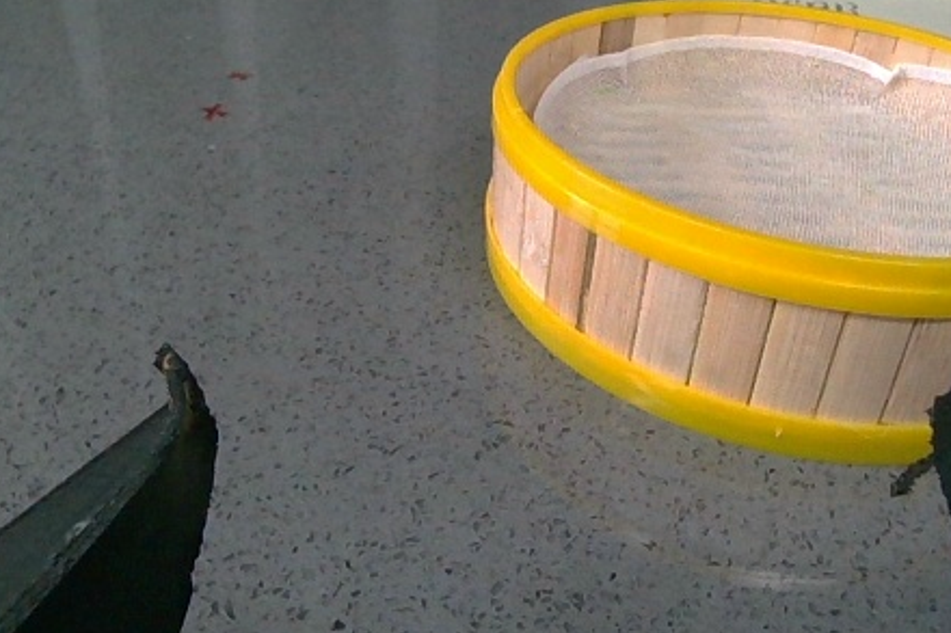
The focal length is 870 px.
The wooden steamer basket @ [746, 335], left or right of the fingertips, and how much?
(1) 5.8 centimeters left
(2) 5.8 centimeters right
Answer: 2
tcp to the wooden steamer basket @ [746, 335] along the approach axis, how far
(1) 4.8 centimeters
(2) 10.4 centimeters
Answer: 2
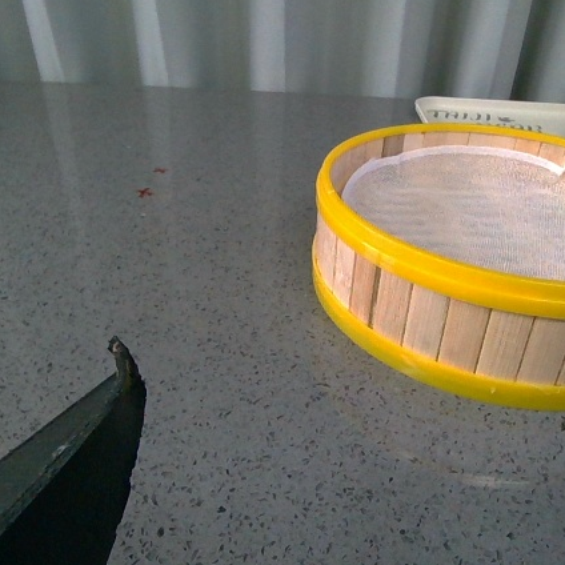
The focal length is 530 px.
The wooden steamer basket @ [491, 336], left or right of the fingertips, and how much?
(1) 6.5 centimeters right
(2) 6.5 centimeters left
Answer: 1
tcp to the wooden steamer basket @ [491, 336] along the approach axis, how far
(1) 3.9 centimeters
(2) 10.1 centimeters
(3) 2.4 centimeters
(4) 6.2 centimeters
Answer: 2
